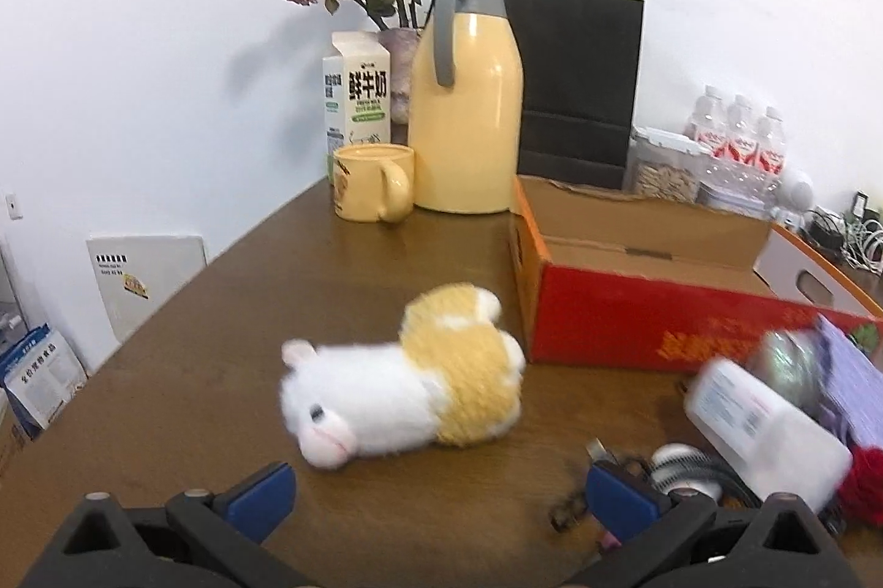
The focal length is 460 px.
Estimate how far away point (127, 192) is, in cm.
83.1
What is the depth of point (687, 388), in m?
0.275
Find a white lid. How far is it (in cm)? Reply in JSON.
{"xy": [657, 138], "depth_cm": 54.6}
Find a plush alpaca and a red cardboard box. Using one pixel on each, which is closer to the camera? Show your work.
Plush alpaca: at (446, 383), depth: about 20.3 cm
Red cardboard box: at (627, 281), depth: about 24.9 cm
Depths: 20.3 < 24.9
Answer: plush alpaca
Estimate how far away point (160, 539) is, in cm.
8.1
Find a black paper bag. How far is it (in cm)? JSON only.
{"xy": [579, 41], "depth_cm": 50.8}
